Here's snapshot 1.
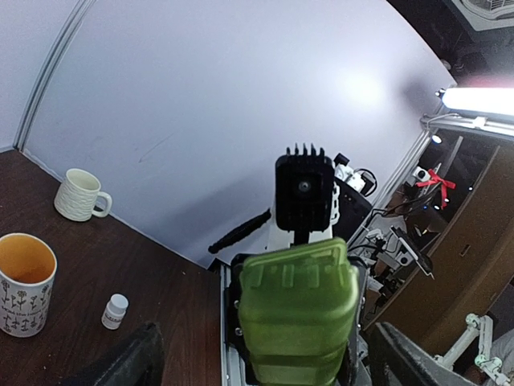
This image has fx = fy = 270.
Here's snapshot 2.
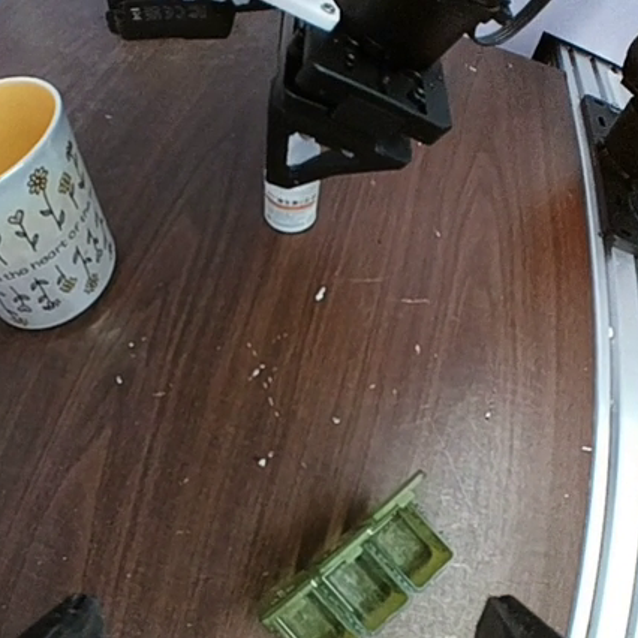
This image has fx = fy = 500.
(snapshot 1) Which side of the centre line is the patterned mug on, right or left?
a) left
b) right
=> a
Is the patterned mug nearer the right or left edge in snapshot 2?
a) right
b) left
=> b
